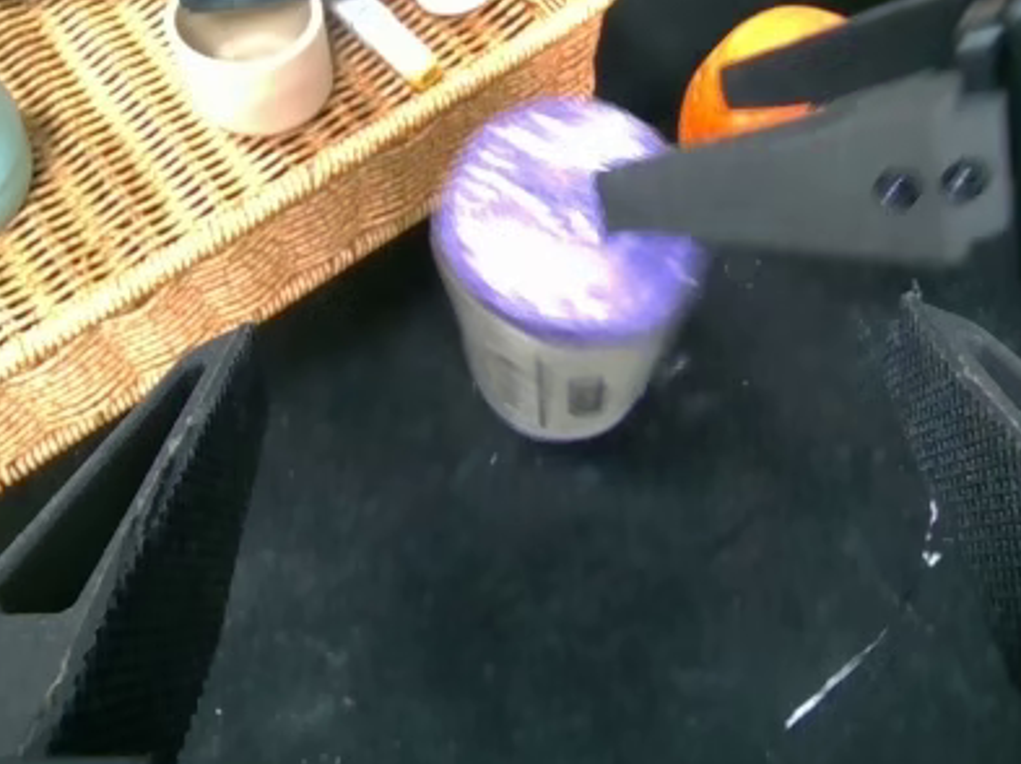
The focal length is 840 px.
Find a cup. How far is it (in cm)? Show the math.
Location: (222, 50)
Edges: (176, 64), (330, 67)
Size in the image = √((330 − 176)² + (67 − 64)²) = 154 px
Physical size ≈ 5.3 cm
Distance = focal length × physical size ÷ size in the image = 840 × 5.3 ÷ 154 = 28.9 cm
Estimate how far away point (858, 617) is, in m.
0.285
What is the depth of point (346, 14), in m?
0.324
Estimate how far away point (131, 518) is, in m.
0.087
